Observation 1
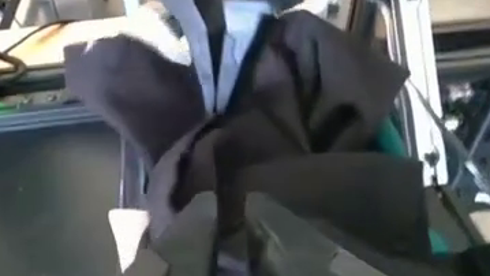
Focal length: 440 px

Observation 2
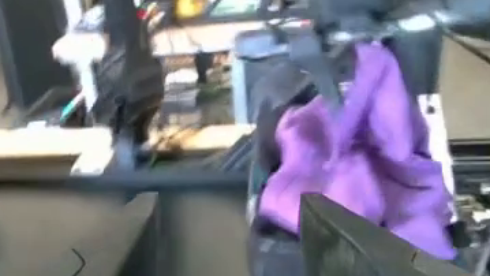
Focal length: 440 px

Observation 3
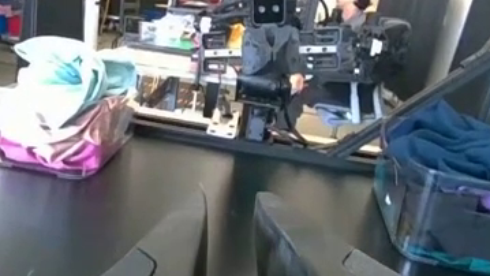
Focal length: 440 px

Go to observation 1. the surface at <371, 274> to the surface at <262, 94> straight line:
18.0 centimetres
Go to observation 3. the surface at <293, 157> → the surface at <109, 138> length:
31.2 centimetres
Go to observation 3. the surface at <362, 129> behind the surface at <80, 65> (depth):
19.0 centimetres
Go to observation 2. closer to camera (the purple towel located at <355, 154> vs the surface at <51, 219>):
the purple towel located at <355, 154>
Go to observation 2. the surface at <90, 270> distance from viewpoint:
6.4 centimetres
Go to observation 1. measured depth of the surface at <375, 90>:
24.5 centimetres
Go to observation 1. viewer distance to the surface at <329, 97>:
24.6 centimetres
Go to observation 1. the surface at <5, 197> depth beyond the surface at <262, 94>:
5.6 centimetres
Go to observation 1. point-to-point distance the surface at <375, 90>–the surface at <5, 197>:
25.6 centimetres
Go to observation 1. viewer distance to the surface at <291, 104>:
24.0 centimetres
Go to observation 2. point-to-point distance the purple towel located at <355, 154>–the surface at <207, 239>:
22.0 centimetres
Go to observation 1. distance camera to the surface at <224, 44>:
23.1 centimetres
